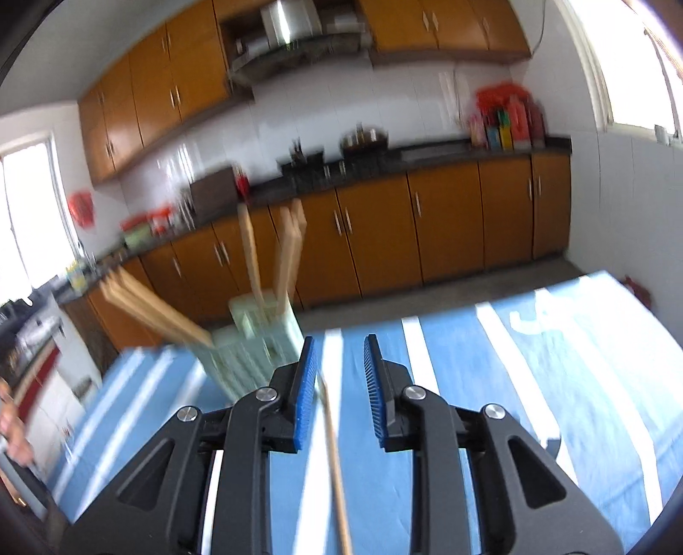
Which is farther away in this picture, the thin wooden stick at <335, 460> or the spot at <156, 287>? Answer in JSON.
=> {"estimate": "spot at <156, 287>"}
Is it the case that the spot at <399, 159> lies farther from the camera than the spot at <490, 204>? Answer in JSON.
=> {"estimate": true}
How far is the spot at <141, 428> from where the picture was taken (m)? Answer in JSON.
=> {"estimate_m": 0.31}
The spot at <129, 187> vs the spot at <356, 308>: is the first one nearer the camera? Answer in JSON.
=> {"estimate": false}
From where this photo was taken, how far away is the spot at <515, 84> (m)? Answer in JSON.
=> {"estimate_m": 1.23}
